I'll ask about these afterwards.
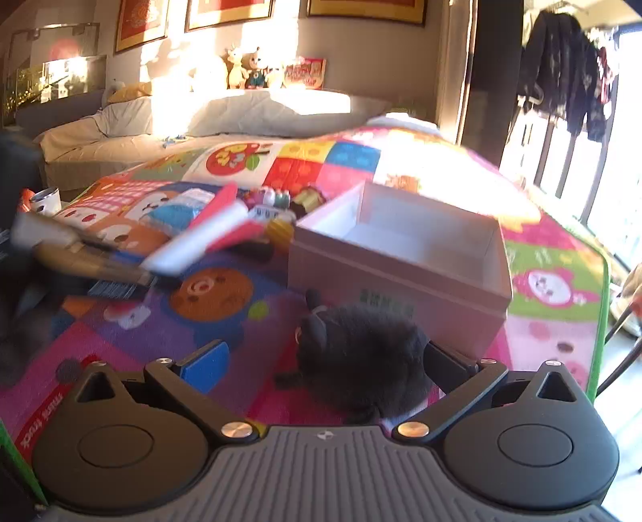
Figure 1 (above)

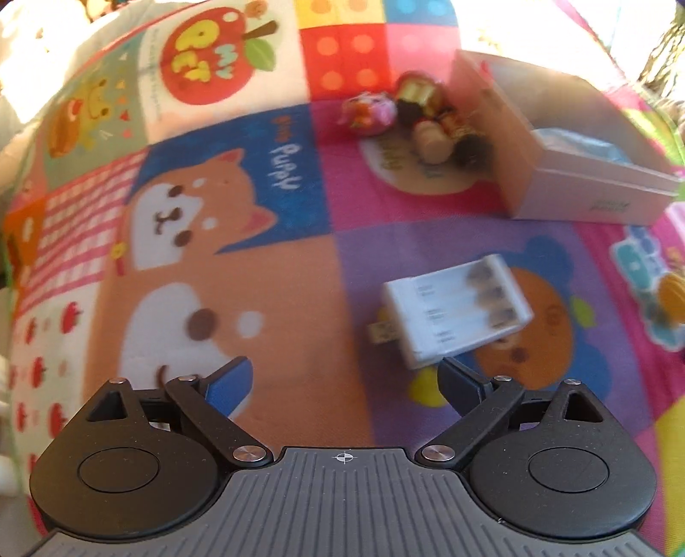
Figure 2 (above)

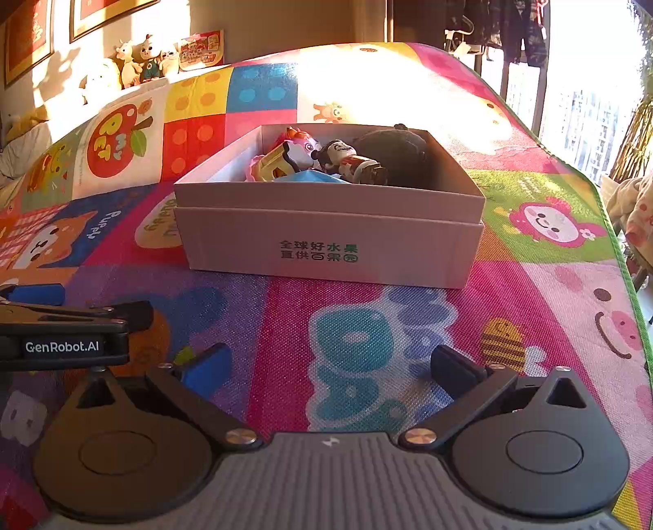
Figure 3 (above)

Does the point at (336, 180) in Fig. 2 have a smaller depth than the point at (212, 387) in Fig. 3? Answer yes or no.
no

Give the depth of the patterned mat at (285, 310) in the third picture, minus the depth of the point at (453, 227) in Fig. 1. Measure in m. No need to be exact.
-0.19

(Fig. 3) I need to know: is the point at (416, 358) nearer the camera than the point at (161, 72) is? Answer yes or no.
yes

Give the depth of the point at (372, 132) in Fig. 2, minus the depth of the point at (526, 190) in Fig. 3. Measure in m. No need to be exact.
-0.06

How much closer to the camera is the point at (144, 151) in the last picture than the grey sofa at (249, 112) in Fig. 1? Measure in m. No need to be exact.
1.03

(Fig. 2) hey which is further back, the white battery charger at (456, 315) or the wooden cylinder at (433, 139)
wooden cylinder

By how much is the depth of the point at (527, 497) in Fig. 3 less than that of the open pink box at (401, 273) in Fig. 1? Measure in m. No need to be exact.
0.19

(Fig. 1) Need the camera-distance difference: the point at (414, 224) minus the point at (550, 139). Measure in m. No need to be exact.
-2.27

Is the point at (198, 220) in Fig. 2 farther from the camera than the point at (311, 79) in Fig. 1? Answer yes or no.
no

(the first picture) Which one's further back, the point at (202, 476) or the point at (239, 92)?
point at (239, 92)

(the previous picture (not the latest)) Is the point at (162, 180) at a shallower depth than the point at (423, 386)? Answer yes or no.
no

